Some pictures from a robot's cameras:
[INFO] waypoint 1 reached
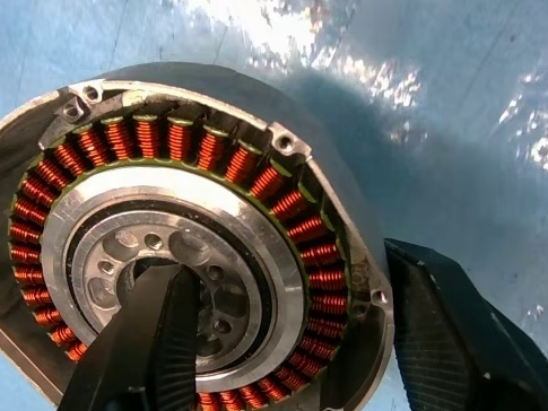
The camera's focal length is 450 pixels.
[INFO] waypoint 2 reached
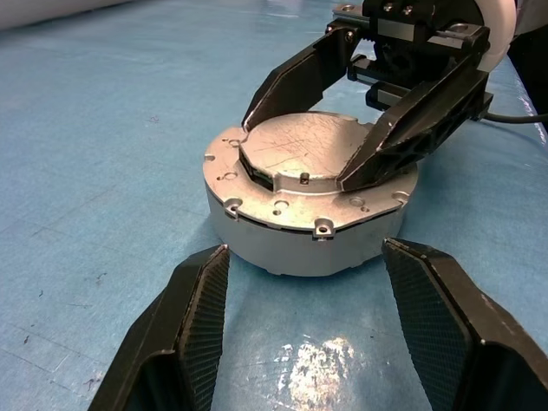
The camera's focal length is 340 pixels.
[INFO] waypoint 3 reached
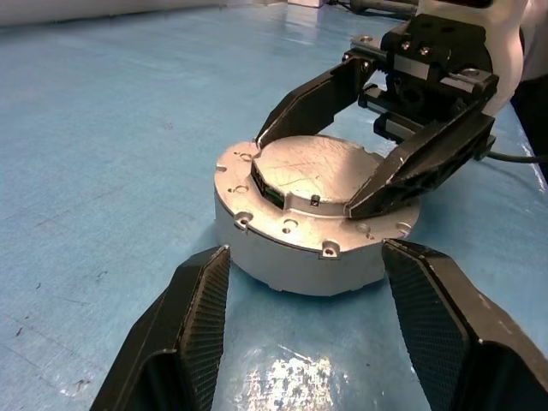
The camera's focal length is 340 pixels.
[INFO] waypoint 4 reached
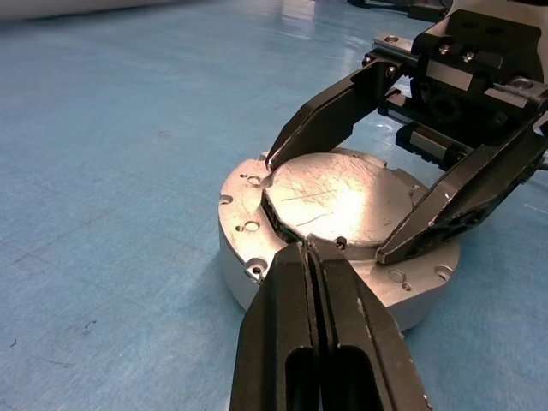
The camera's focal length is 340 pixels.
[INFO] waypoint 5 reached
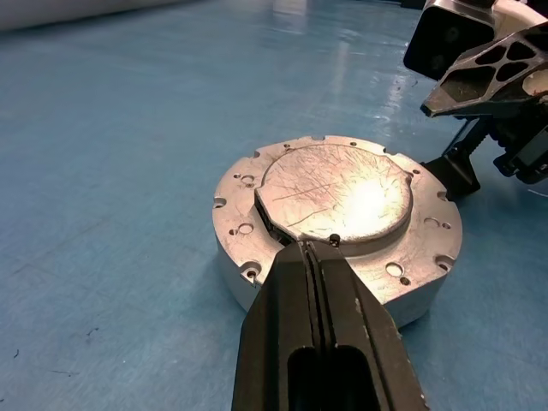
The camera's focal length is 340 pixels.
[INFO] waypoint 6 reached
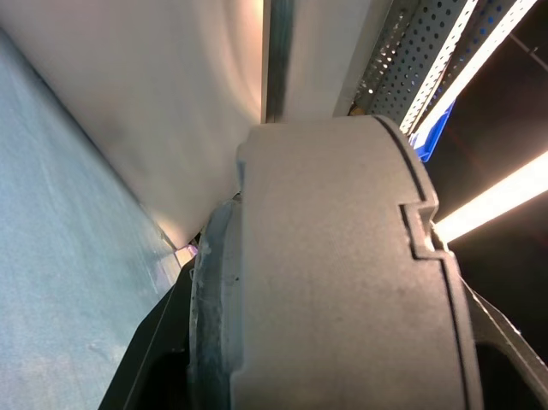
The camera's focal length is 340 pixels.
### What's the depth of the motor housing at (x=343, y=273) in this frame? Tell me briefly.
Close to 61 mm.

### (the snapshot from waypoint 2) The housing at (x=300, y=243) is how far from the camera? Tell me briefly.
I'd estimate 123 mm.

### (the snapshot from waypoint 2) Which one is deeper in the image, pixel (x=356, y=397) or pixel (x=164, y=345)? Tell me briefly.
That would be pixel (x=356, y=397).

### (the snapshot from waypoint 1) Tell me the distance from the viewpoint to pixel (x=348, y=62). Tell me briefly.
120 mm, roughly.

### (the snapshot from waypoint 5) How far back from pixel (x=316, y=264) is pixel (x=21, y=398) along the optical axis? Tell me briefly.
24 mm farther.

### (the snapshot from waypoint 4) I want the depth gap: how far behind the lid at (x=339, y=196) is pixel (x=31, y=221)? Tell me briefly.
Just about 33 mm.

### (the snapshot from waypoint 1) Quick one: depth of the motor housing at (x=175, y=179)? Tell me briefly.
Approximately 87 mm.

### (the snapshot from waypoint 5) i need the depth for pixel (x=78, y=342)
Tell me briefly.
Roughly 122 mm.

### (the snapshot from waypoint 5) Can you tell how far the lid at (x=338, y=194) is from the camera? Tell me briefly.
The depth is 126 mm.

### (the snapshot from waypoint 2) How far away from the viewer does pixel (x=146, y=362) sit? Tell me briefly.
I'd estimate 61 mm.

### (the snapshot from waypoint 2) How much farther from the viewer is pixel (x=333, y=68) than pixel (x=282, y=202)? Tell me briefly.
Just about 48 mm.

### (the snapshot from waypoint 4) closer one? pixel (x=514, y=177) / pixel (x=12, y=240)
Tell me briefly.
Pixel (x=514, y=177) sits closer.

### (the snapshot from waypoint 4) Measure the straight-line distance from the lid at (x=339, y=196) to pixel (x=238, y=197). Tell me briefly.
About 39 mm, straight-line.

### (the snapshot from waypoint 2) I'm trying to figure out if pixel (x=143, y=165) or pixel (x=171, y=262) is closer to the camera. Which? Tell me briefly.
pixel (x=171, y=262)

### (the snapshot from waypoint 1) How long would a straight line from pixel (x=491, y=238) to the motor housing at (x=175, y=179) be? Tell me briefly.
Best guess: 85 mm.

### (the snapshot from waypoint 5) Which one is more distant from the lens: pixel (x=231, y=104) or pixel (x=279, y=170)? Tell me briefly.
Pixel (x=231, y=104), I'd say.

